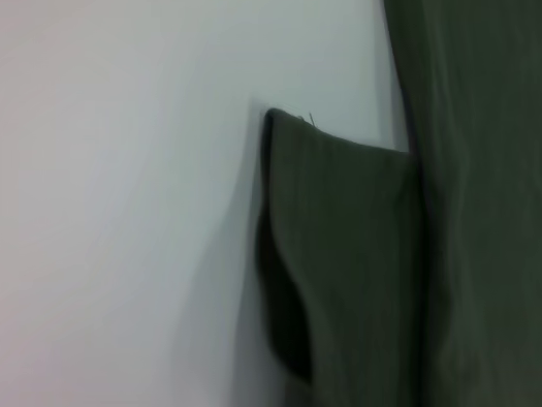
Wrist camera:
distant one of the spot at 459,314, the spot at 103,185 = spot at 459,314
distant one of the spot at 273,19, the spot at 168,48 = spot at 273,19
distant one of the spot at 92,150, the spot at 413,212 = spot at 413,212
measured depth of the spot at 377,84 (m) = 0.271
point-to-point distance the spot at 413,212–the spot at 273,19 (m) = 0.095
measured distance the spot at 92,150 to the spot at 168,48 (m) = 0.049
